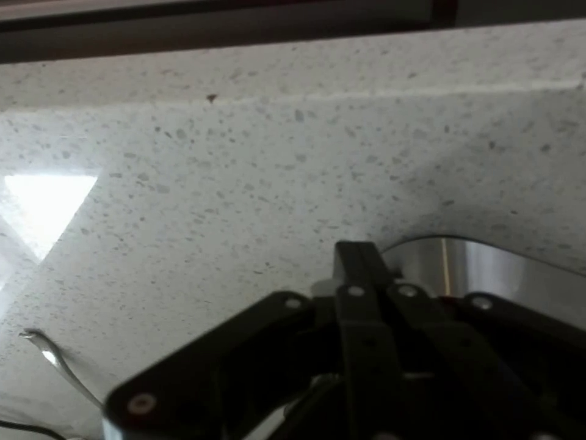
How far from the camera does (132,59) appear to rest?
18.9 centimetres

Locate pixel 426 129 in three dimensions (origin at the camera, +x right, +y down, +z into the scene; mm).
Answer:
(44, -30, 152)

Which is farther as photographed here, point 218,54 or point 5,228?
point 5,228

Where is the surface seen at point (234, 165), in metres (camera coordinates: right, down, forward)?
(-0.024, -0.022, 0.179)

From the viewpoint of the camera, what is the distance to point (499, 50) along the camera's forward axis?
151 mm

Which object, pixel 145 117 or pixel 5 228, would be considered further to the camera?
pixel 5 228

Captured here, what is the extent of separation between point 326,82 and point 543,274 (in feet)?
0.38

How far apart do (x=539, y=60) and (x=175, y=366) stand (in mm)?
138

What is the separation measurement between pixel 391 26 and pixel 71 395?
479mm

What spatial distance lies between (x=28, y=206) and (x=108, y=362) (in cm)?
20.0

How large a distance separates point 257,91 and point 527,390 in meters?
0.12

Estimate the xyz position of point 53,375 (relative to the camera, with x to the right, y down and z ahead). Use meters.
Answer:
(-0.236, 0.153, 0.429)

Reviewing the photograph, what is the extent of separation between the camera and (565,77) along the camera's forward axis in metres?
0.14

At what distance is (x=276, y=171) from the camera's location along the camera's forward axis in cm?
17.7

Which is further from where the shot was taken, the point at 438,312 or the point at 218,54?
the point at 218,54

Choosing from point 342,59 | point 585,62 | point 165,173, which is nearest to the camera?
point 585,62

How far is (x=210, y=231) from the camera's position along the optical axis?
214 mm

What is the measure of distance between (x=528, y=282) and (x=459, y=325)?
9.7cm

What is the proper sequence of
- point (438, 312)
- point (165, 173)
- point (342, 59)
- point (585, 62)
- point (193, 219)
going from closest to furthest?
point (438, 312) < point (585, 62) < point (342, 59) < point (165, 173) < point (193, 219)

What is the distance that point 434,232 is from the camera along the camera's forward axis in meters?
0.19

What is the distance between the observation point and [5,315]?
1.113 feet

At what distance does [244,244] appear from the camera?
21.7cm

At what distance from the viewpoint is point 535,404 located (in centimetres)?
7.8
